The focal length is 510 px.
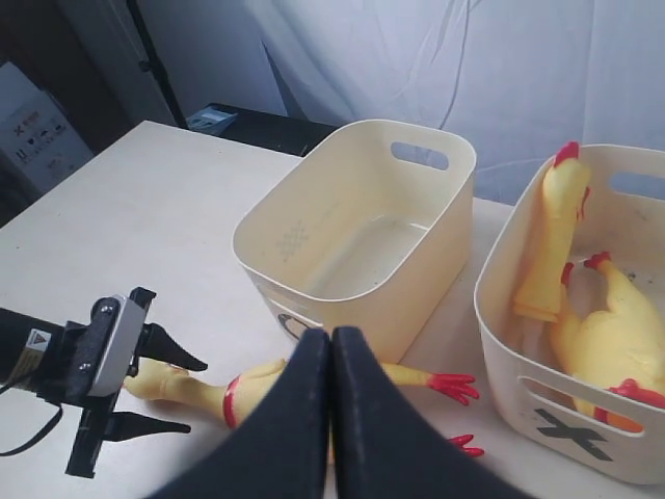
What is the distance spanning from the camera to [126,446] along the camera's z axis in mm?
534

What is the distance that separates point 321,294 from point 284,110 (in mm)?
786

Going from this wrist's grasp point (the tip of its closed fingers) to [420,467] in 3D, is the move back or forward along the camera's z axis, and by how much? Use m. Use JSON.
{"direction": "back", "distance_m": 0.056}

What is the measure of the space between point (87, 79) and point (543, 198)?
1.709 m

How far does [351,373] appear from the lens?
0.302 ft

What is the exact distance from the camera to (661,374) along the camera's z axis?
362 millimetres

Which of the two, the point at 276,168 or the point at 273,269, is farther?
the point at 276,168

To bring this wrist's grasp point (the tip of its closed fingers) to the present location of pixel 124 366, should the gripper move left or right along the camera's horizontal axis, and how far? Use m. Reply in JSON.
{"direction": "left", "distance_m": 0.163}

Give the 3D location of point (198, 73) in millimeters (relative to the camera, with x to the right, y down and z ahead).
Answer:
(-370, -435, 1445)

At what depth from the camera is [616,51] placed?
0.584 metres

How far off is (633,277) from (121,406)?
0.567m

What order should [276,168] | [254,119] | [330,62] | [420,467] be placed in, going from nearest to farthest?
1. [420,467]
2. [276,168]
3. [330,62]
4. [254,119]

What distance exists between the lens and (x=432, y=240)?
0.474 m

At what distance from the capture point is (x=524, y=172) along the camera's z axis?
790mm

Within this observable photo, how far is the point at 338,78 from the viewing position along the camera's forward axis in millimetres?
931

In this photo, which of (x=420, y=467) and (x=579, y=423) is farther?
(x=579, y=423)

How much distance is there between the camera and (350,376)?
0.091 meters

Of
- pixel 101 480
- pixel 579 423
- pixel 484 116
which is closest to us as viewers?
pixel 579 423

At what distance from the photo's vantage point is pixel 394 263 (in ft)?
2.069

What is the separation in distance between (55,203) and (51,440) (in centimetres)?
49.0

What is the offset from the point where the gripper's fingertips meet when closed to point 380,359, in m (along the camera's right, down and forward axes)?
(0.049, 0.095, 0.376)

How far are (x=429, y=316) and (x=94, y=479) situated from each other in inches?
14.92

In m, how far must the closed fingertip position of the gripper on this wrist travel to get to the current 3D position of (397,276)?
0.320

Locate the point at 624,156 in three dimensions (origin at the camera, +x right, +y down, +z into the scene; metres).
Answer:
(0.274, -0.067, 0.482)

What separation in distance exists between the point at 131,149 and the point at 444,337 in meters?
0.732

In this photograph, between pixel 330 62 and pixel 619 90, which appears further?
pixel 330 62

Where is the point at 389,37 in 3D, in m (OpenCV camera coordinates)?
(0.089, -0.289, 0.780)
